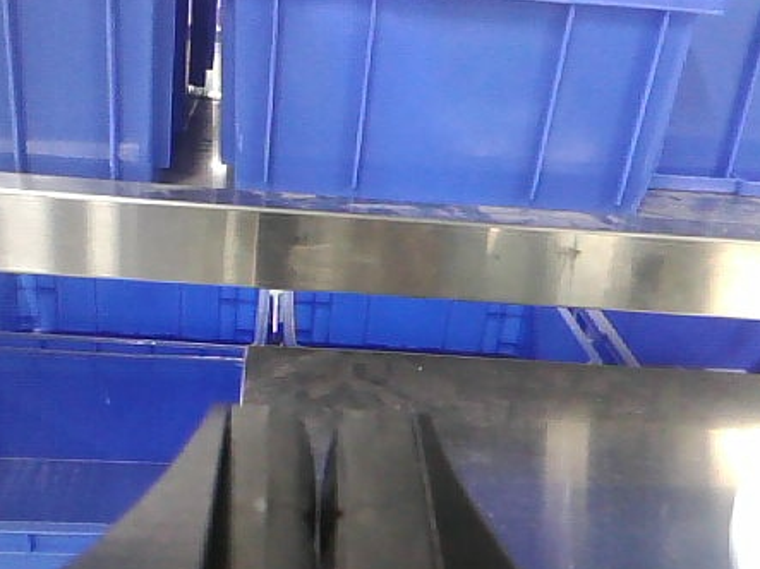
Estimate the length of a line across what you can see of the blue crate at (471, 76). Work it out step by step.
Real size ≈ 31.9 cm
Opposite edges: (223, 54), (672, 95)
Size in the image = √((672 - 223)² + (95 - 54)²) = 451 px
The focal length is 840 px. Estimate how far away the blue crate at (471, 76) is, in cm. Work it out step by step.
Depth = focal length · real size / size in the image = 840 · 31.9 / 451 = 59.4 cm
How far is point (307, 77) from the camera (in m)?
0.592
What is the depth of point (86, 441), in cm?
111.2
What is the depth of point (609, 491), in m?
0.477
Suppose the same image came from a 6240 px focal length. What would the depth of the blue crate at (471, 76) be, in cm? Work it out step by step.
Depth = focal length · real size / size in the image = 6240 · 31.9 / 451 = 441.4 cm
